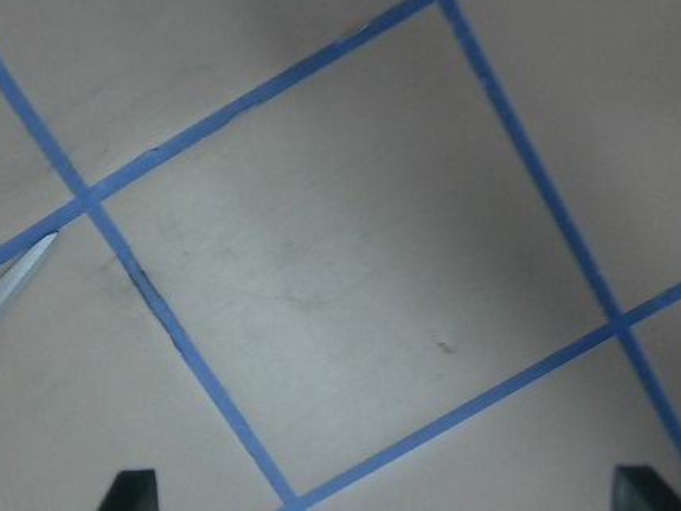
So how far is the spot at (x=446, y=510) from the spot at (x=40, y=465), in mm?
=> 264 mm
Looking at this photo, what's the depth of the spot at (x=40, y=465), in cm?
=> 47.3 cm
